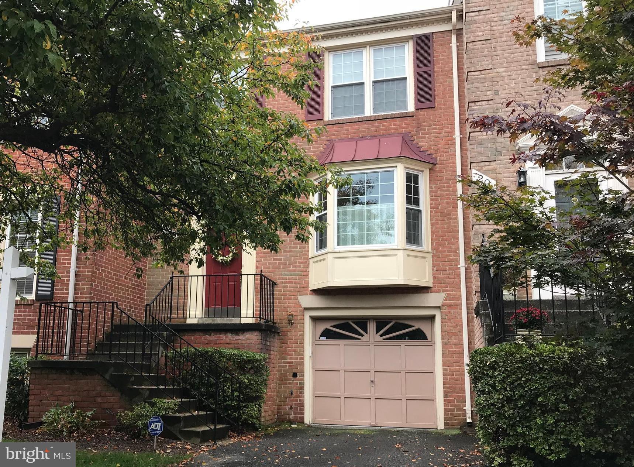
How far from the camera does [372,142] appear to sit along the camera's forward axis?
12.7 m

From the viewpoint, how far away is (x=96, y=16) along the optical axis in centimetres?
579

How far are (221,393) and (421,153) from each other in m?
6.37

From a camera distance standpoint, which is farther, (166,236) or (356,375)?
(356,375)

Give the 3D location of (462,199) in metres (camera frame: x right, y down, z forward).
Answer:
(1.61, -0.37, 6.46)

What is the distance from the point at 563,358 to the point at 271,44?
656 centimetres

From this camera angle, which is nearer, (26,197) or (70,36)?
(70,36)

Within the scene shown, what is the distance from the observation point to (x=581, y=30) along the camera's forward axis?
5.99 meters

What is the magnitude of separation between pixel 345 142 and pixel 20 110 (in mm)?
6859

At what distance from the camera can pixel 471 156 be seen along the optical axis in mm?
11266

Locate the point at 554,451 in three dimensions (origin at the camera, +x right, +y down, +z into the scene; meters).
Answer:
(2.58, 2.36, 6.34)

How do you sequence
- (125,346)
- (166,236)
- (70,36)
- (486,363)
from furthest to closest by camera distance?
(125,346)
(166,236)
(486,363)
(70,36)

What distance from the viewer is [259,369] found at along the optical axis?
428 inches

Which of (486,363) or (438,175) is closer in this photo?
(486,363)

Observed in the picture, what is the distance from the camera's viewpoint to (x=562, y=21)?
6133 mm

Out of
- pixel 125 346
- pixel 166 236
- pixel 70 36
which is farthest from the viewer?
pixel 125 346

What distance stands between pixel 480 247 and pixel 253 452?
4559 millimetres

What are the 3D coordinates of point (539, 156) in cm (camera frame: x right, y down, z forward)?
(218, -75, 573)

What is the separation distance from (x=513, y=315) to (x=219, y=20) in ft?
19.3

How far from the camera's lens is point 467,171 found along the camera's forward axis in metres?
12.2

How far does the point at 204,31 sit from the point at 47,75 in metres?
1.81

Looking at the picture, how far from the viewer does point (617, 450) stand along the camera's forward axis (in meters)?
6.10

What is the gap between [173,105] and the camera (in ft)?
20.5
